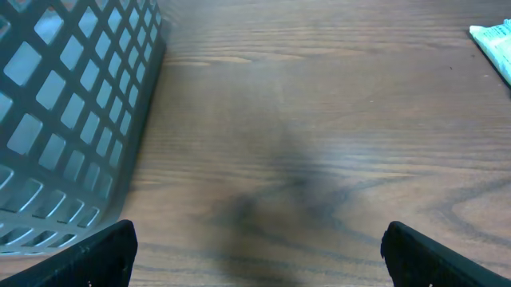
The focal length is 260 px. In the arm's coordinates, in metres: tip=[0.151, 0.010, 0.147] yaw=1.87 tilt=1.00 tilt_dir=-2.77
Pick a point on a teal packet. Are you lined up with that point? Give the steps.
Teal packet: pixel (492, 37)
Where the gripper would land if lowered vertically: (274, 273)
Offset right in the picture ≈ 0.284 m
Offset up in the picture ≈ 0.269 m
Picture right, in the arm's axes = (cos(yaw), sin(yaw)) = (cos(1.87), sin(1.87)) = (-0.295, 0.956)
Picture up, in the arm's axes = (-sin(yaw), cos(yaw)) = (-0.956, -0.295)
Move = offset right × picture right + offset up × picture up = 0.284 × (-0.295, 0.956) + 0.269 × (-0.956, -0.295) = (-0.341, 0.192) m
New position = tip + move = (0.151, 0.010) + (-0.341, 0.192) = (-0.190, 0.202) m
Distance to move = √((-0.341)² + 0.192²) = 0.391 m
Lined up (within 0.02 m)? 0.391 ≥ 0.02, so no
